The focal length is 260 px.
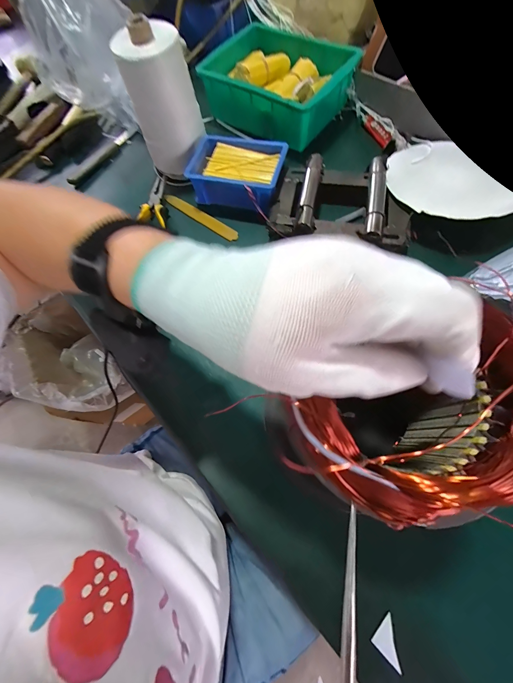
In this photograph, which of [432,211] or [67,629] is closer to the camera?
[67,629]

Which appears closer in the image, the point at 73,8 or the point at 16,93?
the point at 73,8

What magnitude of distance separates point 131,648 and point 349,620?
15.7cm

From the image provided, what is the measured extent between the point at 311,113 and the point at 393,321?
492 millimetres

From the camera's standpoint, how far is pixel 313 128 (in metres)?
0.456

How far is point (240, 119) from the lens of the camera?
0.487m

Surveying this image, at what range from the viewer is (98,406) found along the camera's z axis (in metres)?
0.645

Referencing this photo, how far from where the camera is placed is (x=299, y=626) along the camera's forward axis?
15.24 inches

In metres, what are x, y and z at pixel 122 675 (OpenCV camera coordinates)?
(-0.084, 0.209, 0.161)

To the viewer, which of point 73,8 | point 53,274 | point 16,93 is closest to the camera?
point 53,274

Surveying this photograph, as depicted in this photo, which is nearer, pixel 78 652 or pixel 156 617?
pixel 78 652

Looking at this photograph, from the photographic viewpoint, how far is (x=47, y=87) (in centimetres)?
50.5

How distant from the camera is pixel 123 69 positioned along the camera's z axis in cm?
33.8

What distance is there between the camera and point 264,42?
504 millimetres

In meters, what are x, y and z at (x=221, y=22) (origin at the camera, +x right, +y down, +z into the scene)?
(-0.071, -0.652, 0.527)

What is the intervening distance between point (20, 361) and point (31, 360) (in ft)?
0.101

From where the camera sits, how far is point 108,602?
0.579 feet

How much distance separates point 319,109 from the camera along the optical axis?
0.434 meters

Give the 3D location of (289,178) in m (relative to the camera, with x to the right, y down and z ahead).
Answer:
(0.052, -0.258, 0.407)

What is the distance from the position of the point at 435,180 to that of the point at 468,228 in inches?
3.38

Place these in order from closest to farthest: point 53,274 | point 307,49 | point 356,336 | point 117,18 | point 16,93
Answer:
point 356,336 < point 53,274 < point 117,18 < point 307,49 < point 16,93

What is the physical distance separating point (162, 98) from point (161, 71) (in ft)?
0.110

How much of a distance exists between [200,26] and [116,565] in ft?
2.928
